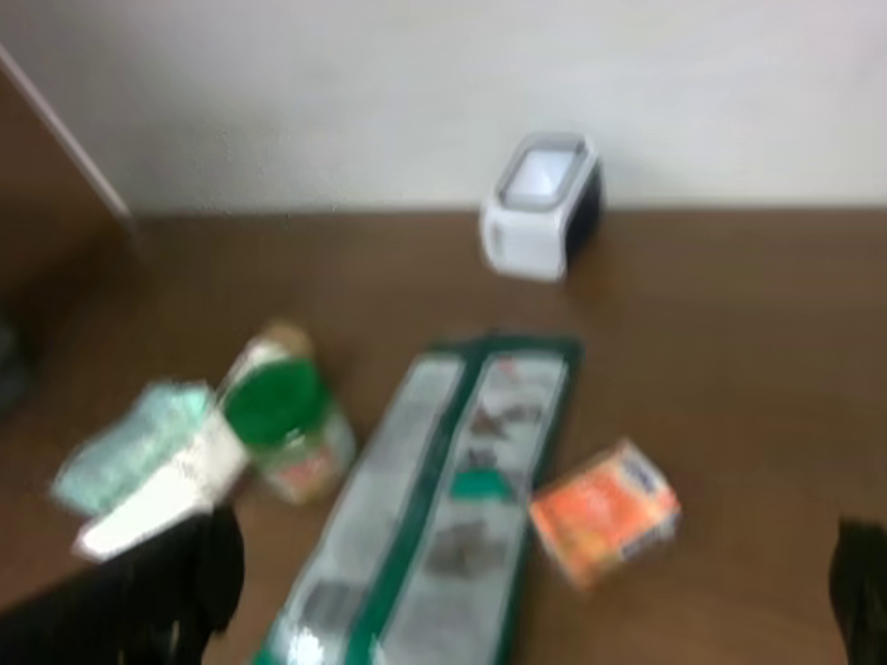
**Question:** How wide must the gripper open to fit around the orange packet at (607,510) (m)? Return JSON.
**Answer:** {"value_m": 0.055}

